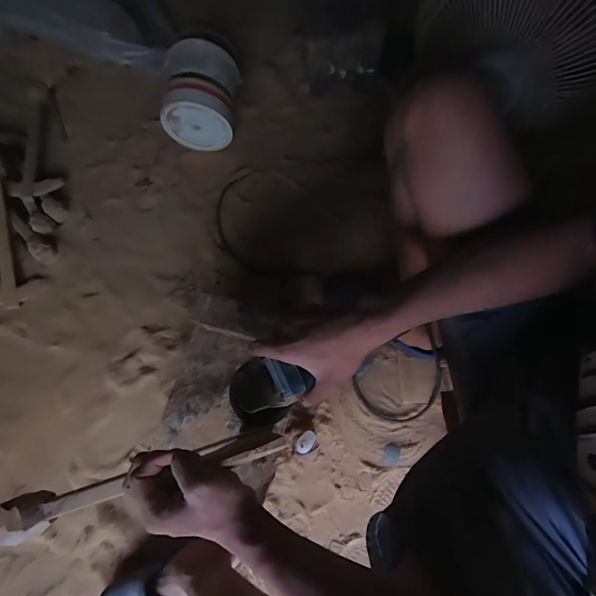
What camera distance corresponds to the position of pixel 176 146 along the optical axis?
88.6 centimetres

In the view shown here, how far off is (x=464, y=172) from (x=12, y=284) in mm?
951

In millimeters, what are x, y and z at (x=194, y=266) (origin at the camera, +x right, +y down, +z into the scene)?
(-256, -77, 802)

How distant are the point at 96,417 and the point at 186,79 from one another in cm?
78.5

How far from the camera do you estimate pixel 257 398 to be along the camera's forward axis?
39.4cm

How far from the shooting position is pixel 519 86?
41.5 cm

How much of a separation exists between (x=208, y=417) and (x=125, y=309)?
0.387 m

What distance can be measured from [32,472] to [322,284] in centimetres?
73.0

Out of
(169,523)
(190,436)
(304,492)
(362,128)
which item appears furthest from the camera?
(362,128)

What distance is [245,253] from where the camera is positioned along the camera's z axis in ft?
2.697

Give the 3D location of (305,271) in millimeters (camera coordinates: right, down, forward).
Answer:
(19, -64, 792)

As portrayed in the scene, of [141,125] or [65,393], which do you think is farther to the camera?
[141,125]

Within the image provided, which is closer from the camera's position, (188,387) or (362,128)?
(188,387)

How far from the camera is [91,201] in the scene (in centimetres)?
86.4

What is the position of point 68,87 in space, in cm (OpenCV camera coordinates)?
(-63.7, -58.6, 90.2)

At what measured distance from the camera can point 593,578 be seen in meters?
0.241

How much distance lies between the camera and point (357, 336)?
349 mm

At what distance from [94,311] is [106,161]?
42.9 centimetres

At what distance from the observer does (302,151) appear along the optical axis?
886 mm

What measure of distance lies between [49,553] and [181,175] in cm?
88.3

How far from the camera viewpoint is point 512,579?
1.032 feet

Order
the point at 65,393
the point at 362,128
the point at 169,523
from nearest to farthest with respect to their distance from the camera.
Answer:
1. the point at 169,523
2. the point at 65,393
3. the point at 362,128
